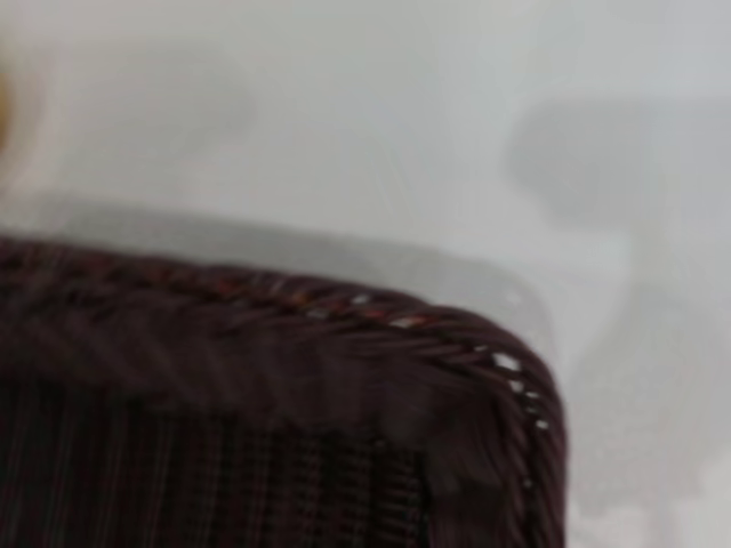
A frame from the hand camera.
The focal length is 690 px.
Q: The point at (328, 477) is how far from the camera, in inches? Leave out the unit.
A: 11.5
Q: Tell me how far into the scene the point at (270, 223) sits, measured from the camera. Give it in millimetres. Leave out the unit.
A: 314
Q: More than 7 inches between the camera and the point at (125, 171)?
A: Yes.
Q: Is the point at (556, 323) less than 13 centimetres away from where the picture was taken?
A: No.
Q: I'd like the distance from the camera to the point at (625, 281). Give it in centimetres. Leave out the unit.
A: 30.4
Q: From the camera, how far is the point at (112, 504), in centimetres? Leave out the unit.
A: 29.5
